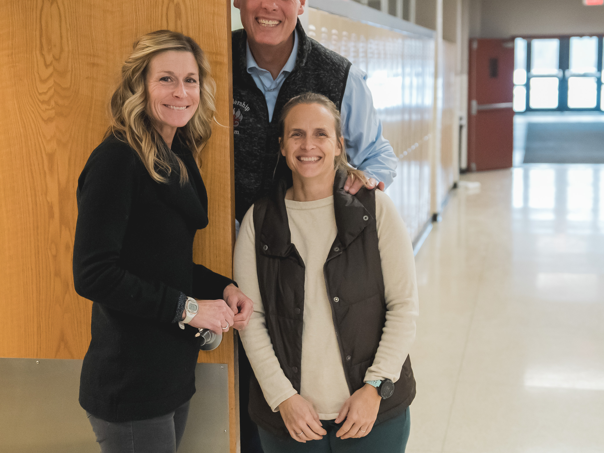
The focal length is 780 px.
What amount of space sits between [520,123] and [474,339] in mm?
19575

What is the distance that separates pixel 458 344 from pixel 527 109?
79.7 ft

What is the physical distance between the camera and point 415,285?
1.91m

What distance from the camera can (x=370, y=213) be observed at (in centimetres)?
187

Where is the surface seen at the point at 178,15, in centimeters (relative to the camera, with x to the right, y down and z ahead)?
(-30, -52, 189)

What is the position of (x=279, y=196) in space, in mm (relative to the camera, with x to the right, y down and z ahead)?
(-56, -73, 1907)

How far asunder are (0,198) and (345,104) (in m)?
0.96

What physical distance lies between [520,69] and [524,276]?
2223cm

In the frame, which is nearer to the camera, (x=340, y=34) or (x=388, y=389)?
(x=388, y=389)

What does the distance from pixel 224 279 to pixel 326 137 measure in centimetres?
44

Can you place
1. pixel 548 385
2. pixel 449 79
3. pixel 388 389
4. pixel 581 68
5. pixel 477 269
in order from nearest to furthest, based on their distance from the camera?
pixel 388 389
pixel 548 385
pixel 477 269
pixel 449 79
pixel 581 68

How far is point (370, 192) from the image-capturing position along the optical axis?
1.90 meters

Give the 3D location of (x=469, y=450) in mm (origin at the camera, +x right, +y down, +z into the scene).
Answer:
(742, 989, 3464)

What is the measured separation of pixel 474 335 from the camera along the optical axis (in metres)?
5.03

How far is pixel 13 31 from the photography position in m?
1.91

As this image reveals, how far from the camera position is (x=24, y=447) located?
210cm

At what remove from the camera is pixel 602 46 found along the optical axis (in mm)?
27574

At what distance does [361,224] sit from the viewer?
1850mm

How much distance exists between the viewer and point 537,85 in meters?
27.7

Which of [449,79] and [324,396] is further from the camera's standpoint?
[449,79]

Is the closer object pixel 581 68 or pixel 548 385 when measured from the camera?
pixel 548 385

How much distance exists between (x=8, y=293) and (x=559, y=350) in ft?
11.8

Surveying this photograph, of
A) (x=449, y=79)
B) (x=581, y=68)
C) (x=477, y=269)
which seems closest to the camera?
(x=477, y=269)
